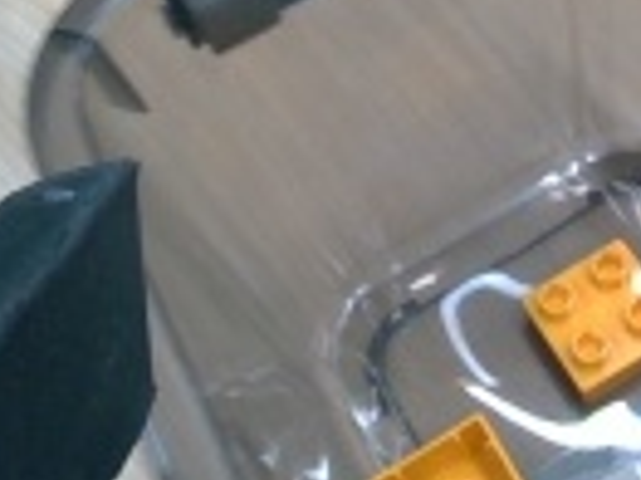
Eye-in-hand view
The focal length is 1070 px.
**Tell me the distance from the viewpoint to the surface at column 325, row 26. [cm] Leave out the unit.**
23.4

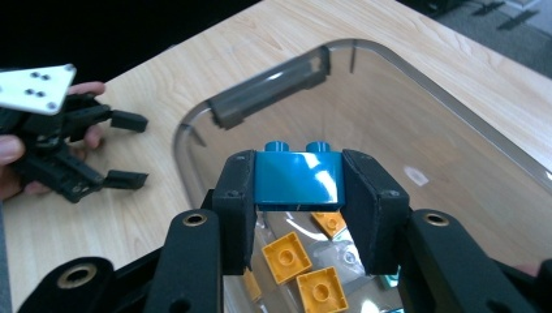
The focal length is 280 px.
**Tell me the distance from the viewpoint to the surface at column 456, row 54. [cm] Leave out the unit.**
35.8

